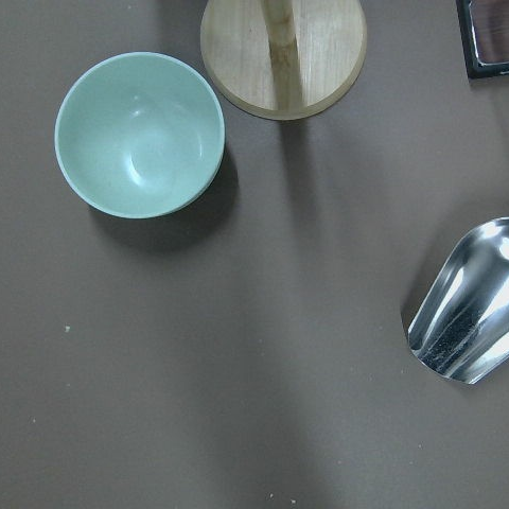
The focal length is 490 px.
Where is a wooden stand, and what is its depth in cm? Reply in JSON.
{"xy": [281, 57], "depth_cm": 43.5}
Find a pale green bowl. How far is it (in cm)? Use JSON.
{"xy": [140, 126], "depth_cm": 43.1}
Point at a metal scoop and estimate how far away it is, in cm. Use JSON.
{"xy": [503, 285], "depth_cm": 40.5}
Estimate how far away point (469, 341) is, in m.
0.41
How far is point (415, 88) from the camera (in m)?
0.44
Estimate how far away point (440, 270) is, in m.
0.40
